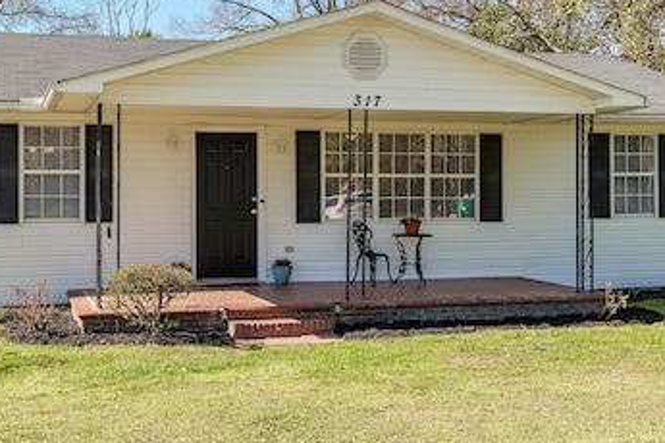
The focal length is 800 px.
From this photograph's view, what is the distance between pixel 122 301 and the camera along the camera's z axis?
8.20 metres

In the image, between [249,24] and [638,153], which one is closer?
[638,153]

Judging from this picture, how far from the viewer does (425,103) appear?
30.2 feet

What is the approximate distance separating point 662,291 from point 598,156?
2.10 metres

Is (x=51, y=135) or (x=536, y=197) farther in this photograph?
(x=536, y=197)

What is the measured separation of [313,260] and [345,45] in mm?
3127

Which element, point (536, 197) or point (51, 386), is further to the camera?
point (536, 197)

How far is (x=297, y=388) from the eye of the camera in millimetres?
6228

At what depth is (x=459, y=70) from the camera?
938 cm

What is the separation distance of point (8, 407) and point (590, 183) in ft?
28.9

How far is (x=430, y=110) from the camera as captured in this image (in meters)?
9.32

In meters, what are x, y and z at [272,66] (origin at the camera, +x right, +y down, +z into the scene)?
(-0.66, -1.71, 8.67)

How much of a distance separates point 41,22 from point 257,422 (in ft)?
76.4

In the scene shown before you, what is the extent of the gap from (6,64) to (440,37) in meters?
5.86

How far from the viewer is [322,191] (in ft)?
35.1

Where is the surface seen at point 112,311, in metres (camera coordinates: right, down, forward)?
(-2.28, 0.93, 8.13)

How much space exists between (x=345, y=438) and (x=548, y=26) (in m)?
21.9

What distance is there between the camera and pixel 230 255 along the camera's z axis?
10382mm

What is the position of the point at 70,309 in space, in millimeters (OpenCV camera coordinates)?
(-3125, 1047, 9296)

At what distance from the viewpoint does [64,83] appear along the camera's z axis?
7.61 meters

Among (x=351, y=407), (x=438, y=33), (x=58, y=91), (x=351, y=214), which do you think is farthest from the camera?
(x=351, y=214)

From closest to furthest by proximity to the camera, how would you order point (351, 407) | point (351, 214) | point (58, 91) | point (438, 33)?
point (351, 407) → point (58, 91) → point (438, 33) → point (351, 214)

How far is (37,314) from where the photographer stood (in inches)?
321
